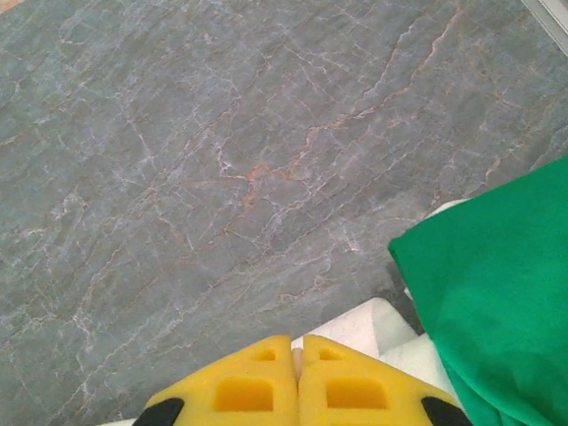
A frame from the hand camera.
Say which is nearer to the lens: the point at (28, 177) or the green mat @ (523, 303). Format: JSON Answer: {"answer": "green mat @ (523, 303)"}
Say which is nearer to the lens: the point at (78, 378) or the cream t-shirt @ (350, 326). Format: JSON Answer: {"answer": "cream t-shirt @ (350, 326)"}
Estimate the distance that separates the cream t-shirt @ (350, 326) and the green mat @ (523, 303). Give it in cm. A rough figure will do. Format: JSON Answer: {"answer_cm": 8}
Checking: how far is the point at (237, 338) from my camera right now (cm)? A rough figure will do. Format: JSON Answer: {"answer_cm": 23}
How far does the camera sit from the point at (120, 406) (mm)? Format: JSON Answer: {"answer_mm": 241}
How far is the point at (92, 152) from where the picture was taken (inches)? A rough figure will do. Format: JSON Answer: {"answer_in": 12}
